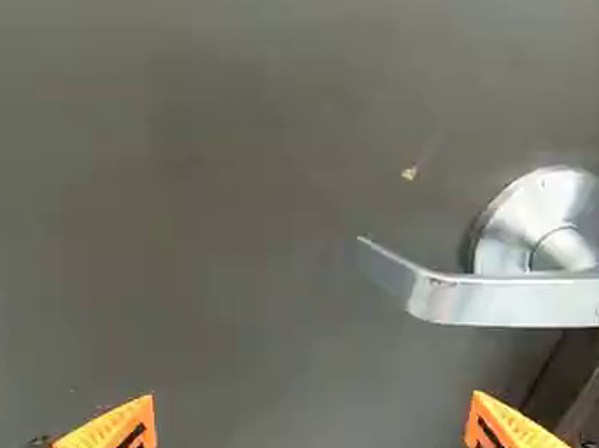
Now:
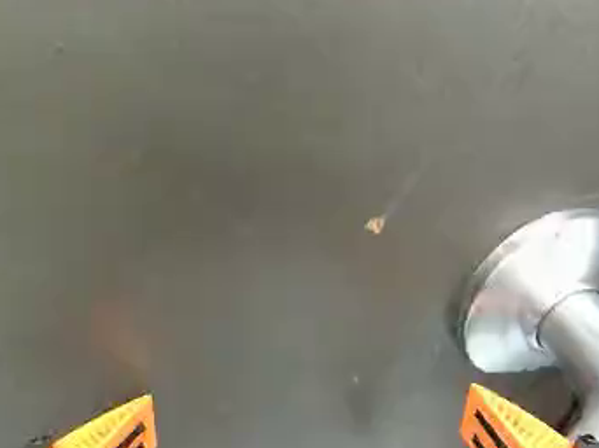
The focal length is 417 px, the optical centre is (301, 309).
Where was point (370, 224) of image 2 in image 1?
[405, 173]
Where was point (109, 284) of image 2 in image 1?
[220, 211]
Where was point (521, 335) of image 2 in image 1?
[516, 264]
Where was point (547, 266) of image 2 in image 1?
[535, 208]
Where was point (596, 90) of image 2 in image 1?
[571, 75]
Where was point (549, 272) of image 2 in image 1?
[537, 212]
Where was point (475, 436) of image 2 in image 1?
moved
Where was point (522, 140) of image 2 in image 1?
[517, 112]
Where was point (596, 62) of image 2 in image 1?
[570, 55]
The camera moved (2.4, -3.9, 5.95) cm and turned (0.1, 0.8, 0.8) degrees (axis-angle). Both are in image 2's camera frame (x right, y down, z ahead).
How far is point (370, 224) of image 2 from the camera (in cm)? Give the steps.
Same point in image 1: (405, 173)
Lens distortion: small
Without the rotation = (405, 173) rotated by (-0.1, -0.8, -0.8) degrees = (397, 173)
Parallax in y = 173 - 224 = -51 px
Pixels from centre = 173 - 309 = -136 px
Depth = (focal length * move down - pixels from centre * move ahead) / parallax = (417 * (-3.9) - (-136) * 5.95) / (-51) = (-1626.3 - (-809.2)) / (-51) = -817.1 / (-51) = 16.0 cm
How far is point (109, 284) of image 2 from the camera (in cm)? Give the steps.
Same point in image 1: (220, 211)
Lens distortion: small
Without the rotation = (220, 211) rotated by (-0.1, -0.8, -0.8) degrees = (213, 213)
Parallax in x = 213 - 109 = 104 px
Pixels from centre = 213 - 301 = -88 px
Depth = (focal length * move right - pixels from centre * move ahead) / parallax = (417 * 2.4 - (-88) * 5.95) / 104 = (1000.8 - (-523.6)) / 104 = 1524.4 / 104 = 14.7 cm
